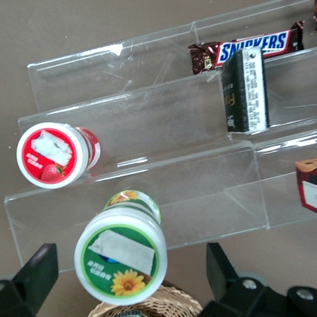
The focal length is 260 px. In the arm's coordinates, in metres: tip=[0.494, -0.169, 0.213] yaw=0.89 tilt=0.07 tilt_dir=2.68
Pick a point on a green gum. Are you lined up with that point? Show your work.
Green gum: at (121, 252)
Spot straight below the gripper: (132, 246)
Offset right in the image ≈ -0.005 m
Offset up in the image ≈ 0.002 m
Image right, in the arm's axes = (cos(yaw), sin(yaw)) = (cos(0.89), sin(0.89)) = (0.629, 0.777)
Image up, in the arm's axes = (-sin(yaw), cos(yaw)) = (-0.777, 0.629)
Move = offset right × image right + offset up × image up = -0.005 × (0.629, 0.777) + 0.002 × (-0.777, 0.629) = (-0.005, -0.003) m
Target = tip + move = (0.494, -0.169) + (-0.005, -0.003) = (0.489, -0.172) m
Distance to move = √((-0.005)² + (-0.003)²) = 0.006 m
Lined up (within 0.02 m)? 0.006 < 0.02, so yes
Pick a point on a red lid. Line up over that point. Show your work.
Red lid: at (49, 154)
Spot straight below the gripper: (132, 246)
Offset right in the image ≈ -0.070 m
Offset up in the image ≈ 0.055 m
Image right, in the arm's axes = (cos(yaw), sin(yaw)) = (cos(0.89), sin(0.89)) = (0.629, 0.777)
Image up, in the arm's axes = (-sin(yaw), cos(yaw)) = (-0.777, 0.629)
Move = offset right × image right + offset up × image up = -0.070 × (0.629, 0.777) + 0.055 × (-0.777, 0.629) = (-0.087, -0.020) m
Target = tip + move = (0.494, -0.169) + (-0.087, -0.020) = (0.407, -0.189) m
Distance to move = √((-0.087)² + (-0.020)²) = 0.089 m
Lined up already (within 0.02 m)? 0.089 ≥ 0.02, so no
